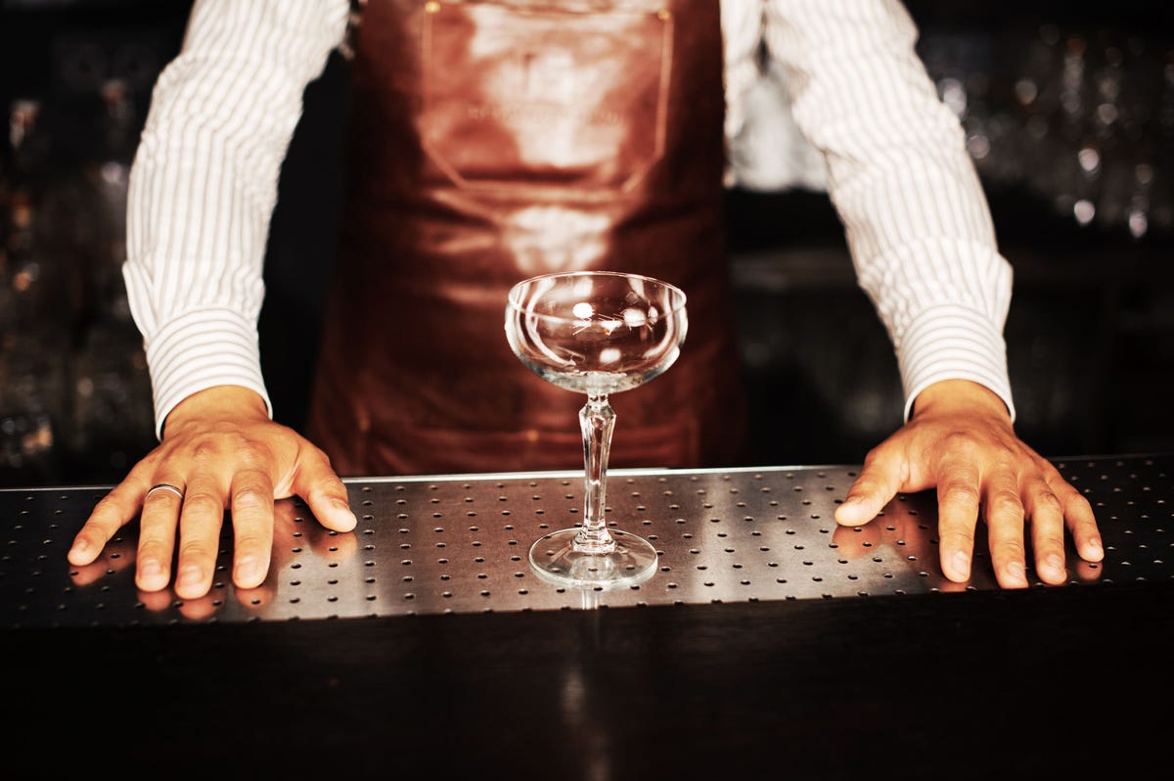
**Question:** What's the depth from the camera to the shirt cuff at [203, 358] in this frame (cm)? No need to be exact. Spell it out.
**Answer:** One hundred twenty-four centimetres

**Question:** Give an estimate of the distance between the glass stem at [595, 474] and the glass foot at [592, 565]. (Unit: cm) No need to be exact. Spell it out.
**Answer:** Five centimetres

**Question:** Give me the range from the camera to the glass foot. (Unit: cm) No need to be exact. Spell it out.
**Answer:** One hundred seven centimetres

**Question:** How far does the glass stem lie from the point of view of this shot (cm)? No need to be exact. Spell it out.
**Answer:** One hundred seven centimetres

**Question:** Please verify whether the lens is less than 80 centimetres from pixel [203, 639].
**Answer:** No

